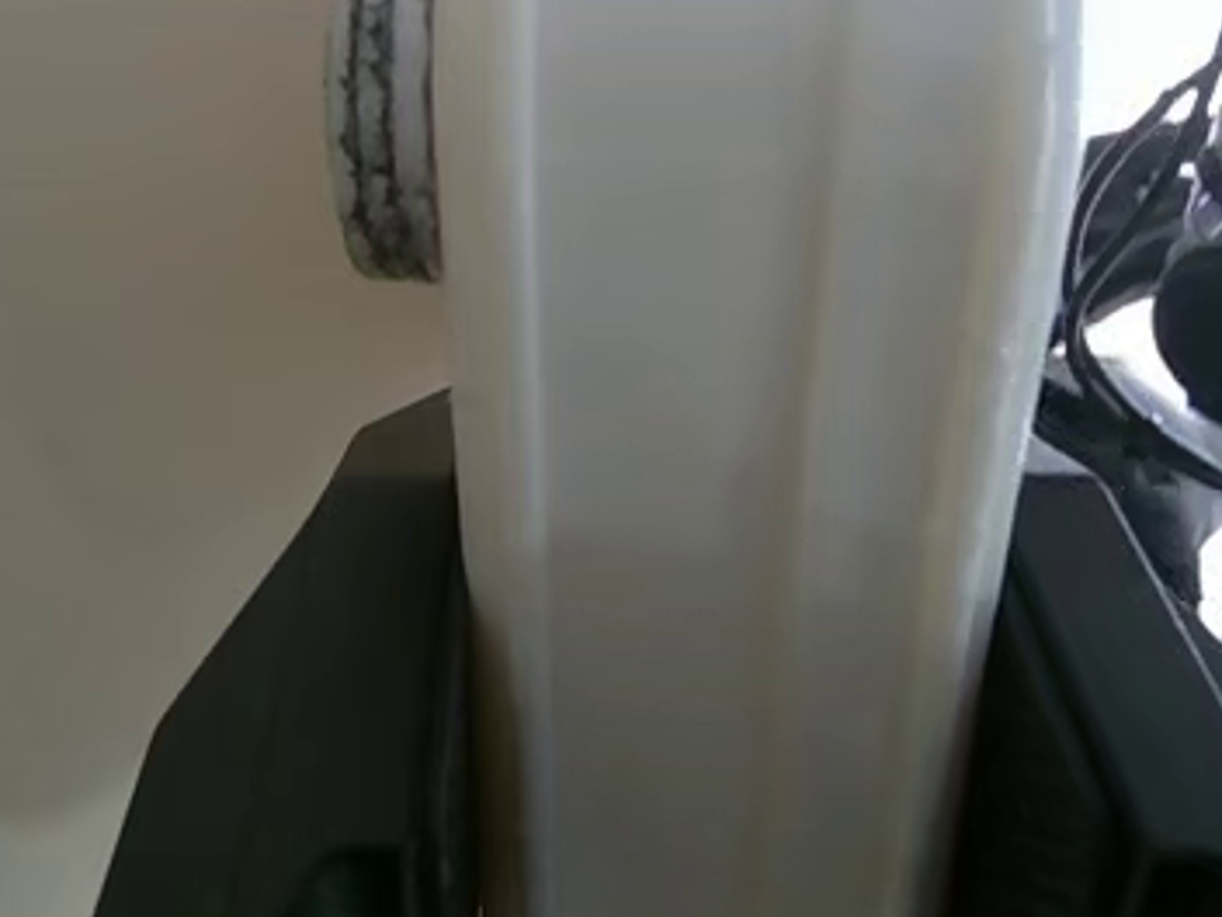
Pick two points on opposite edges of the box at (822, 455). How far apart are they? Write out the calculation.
Real size ≈ 2.5 cm
Endpoints: (459, 455), (1022, 455)
Size in pixels = 1022 - 459 = 563 px
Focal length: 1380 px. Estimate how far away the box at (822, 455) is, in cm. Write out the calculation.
Depth = focal length × real size / size in pixels = 1380 × 2.5 / 563 = 6.1 cm
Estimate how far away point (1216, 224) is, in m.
0.40
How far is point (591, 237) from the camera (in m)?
0.06
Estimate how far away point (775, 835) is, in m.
0.07
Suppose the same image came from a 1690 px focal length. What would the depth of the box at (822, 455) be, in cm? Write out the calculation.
Depth = focal length × real size / size in pixels = 1690 × 2.5 / 563 = 7.5 cm
